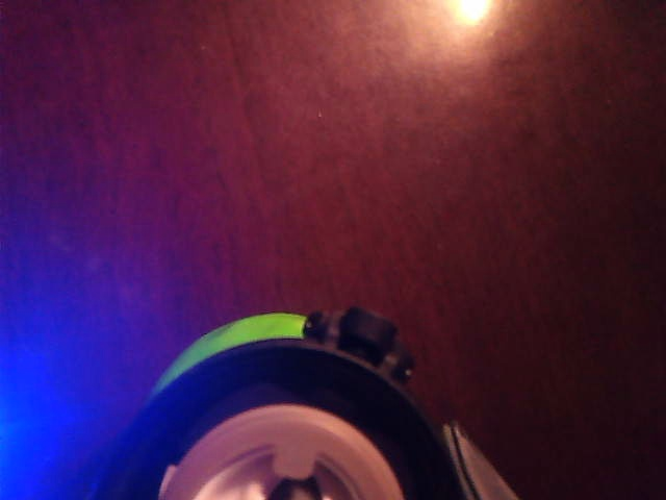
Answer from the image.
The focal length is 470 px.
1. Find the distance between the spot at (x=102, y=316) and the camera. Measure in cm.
18.1
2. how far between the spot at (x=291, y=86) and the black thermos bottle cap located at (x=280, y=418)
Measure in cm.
15.3
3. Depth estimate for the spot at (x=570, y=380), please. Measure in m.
0.195
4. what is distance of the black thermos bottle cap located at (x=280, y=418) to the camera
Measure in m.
0.077
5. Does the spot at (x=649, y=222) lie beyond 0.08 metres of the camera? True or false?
true
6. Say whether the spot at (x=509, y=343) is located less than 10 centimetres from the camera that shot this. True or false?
false
